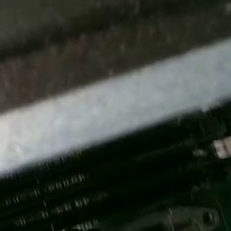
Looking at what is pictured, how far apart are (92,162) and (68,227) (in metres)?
0.03

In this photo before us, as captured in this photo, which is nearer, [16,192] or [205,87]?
[205,87]

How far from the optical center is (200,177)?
19.2 centimetres

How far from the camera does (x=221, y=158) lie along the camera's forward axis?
7.40 inches

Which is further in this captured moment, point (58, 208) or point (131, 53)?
point (58, 208)

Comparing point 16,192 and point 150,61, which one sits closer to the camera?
point 150,61

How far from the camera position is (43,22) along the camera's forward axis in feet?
0.12

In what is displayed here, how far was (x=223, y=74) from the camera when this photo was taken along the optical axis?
0.04 meters

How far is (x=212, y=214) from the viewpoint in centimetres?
19.4

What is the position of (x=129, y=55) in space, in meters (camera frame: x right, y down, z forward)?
(0.001, -0.006, 0.039)

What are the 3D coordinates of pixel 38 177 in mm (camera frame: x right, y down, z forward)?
(-34, 27, 180)

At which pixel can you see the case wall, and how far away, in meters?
(36,65), 0.037 meters

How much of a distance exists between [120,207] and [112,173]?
0.01 m

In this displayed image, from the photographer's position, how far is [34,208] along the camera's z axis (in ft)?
0.59

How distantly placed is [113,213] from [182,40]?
0.15 m

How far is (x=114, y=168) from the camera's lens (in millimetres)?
186

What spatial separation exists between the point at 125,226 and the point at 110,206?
0.035ft

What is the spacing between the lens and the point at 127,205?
7.32 inches
